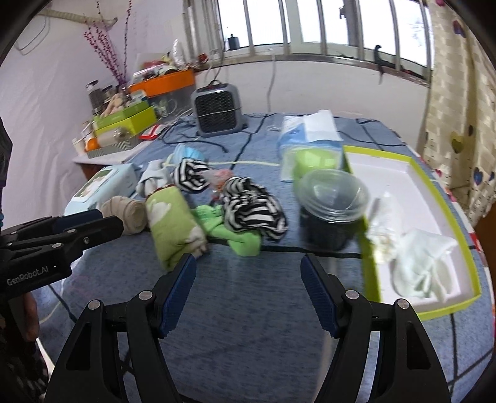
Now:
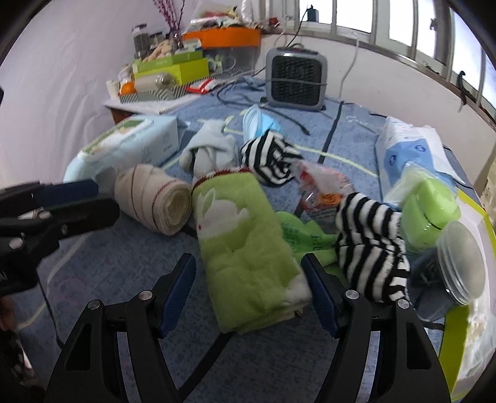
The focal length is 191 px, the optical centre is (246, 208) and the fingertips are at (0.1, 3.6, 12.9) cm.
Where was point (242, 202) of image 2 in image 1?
[168, 201]
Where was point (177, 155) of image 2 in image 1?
[136, 188]
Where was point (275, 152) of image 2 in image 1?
[190, 171]
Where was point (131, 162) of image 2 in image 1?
[108, 197]
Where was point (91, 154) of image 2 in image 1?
[82, 197]
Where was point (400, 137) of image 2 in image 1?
[286, 129]
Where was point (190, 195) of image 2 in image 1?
[144, 207]
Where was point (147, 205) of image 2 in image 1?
[121, 217]
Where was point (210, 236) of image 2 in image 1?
[154, 223]
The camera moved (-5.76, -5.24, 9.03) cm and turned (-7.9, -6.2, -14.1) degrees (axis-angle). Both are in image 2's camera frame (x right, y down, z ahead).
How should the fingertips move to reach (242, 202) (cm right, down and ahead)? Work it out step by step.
In image 1: (168, 201)
Lens distortion: too large to triangulate
Estimated depth ≈ 12.1 cm
Right of the camera = (x − centre x) × depth ÷ focal length = (242 − 246) × 12.1 ÷ 191 = -0.3 cm
Down from the camera = (y − centre y) × depth ÷ focal length = (202 − 208) × 12.1 ÷ 191 = -0.4 cm
Offset = (right, down, depth) − fingertips = (-0.3, -0.4, 12.1) − (0.1, 3.6, 12.9) = (-0.4, -4.0, -0.8) cm
Between the fingers? no
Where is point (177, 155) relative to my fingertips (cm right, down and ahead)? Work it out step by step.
In image 1: (136, 188)
Lens distortion: too large to triangulate
Estimated depth ≈ 22.7 cm
Right of the camera ≈ -8.8 cm
Down from the camera ≈ -6.7 cm
Offset = (right, down, depth) − fingertips = (-8.8, -6.7, 22.7) − (0.1, 3.6, 12.9) = (-8.9, -10.3, 9.8) cm
Between the fingers? no
